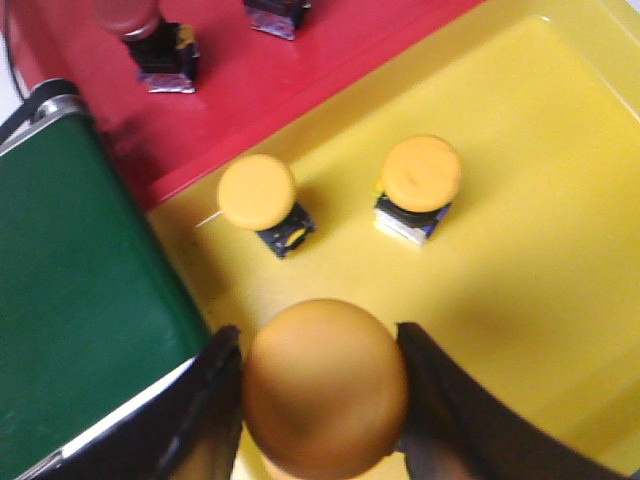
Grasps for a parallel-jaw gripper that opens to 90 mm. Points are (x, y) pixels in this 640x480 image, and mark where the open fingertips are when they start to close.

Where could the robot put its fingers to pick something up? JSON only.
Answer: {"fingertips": [[361, 178], [472, 206]]}

